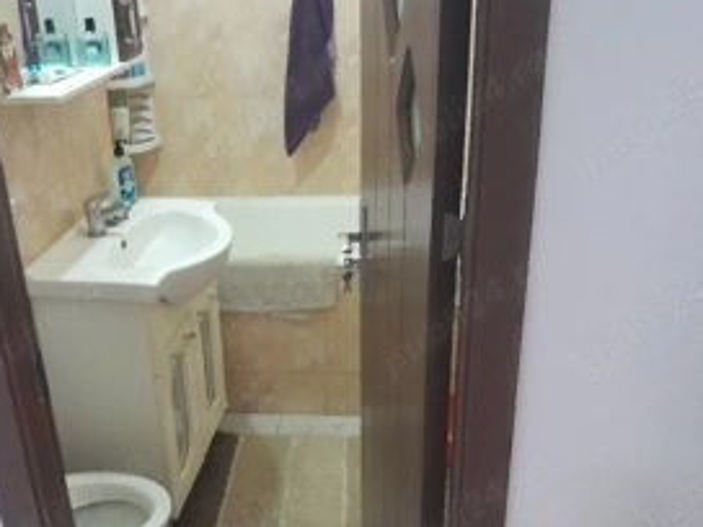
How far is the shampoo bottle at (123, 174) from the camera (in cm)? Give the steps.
Edge pixels: (120, 140), (127, 208)
True size: about 20.8 cm
Size in the image = sqrt((127 - 120)^2 + (208 - 140)^2) = 68 px
Focal length: about 810 px
Distance = focal length * true size / size in the image = 810 * 20.8 / 68 = 247.8 cm
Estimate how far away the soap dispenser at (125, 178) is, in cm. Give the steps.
Edge pixels: (120, 140), (127, 208)
True size: about 20.8 cm
Size in the image = sqrt((127 - 120)^2 + (208 - 140)^2) = 68 px
Distance = focal length * true size / size in the image = 810 * 20.8 / 68 = 247.8 cm
